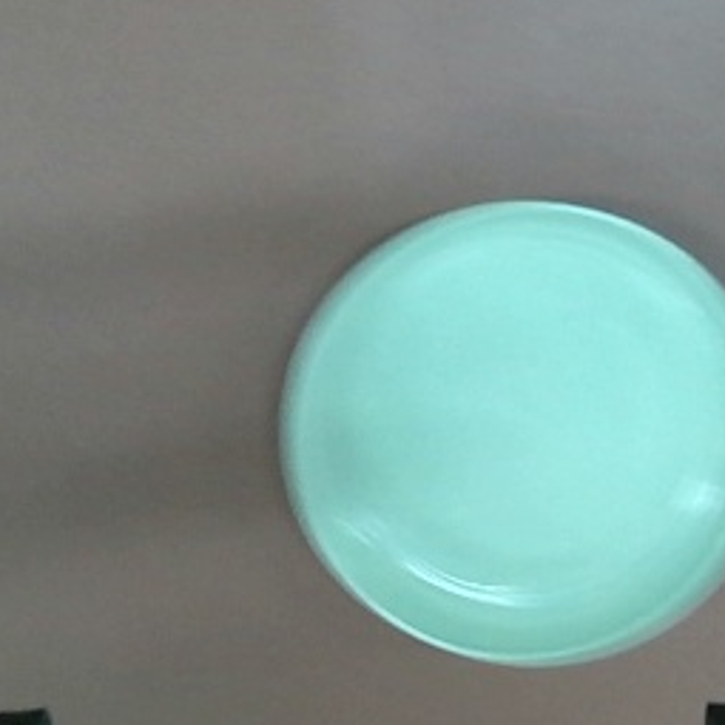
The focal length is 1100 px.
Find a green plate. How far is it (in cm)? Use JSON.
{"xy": [533, 433], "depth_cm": 47.5}
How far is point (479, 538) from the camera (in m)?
0.482
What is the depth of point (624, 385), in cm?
47.1
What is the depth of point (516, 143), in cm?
45.5
